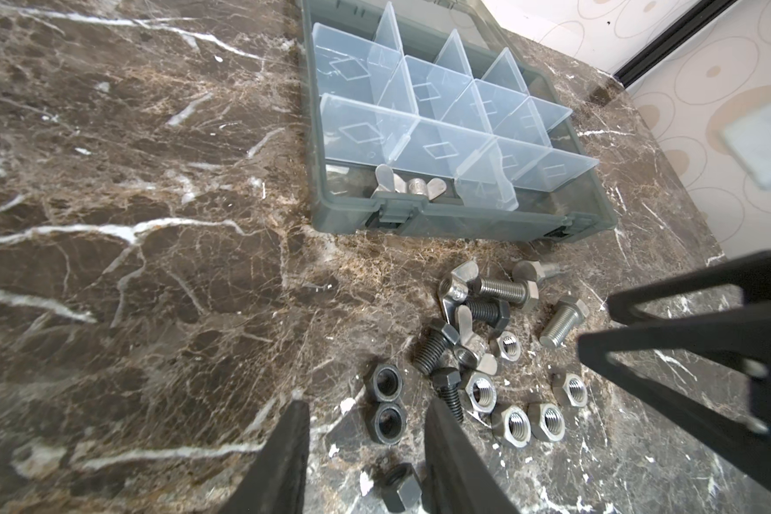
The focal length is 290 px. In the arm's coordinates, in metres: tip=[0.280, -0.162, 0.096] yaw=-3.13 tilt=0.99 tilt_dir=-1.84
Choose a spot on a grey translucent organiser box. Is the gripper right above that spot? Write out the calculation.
Grey translucent organiser box: at (449, 219)
Going straight down, the gripper lands at: (306, 414)
Gap right in the picture ≈ 0.086 m
Gap up in the picture ≈ 0.118 m
Picture right, in the arm's axes = (cos(yaw), sin(yaw)) = (cos(-3.13), sin(-3.13)) = (-1.000, -0.012)
Picture up, in the arm's axes = (-sin(yaw), cos(yaw)) = (0.012, -1.000)
Move = gap right * picture right + gap up * picture up = 0.086 * (-1.000, -0.012) + 0.118 * (0.012, -1.000) = (-0.085, -0.119) m
Target = tip + move = (0.280, -0.162) + (-0.085, -0.119) = (0.195, -0.281) m
Length of the move = sqrt((-0.085)^2 + (-0.119)^2) = 0.146 m
Lined up (within 0.02 m)? 0.146 >= 0.02, so no
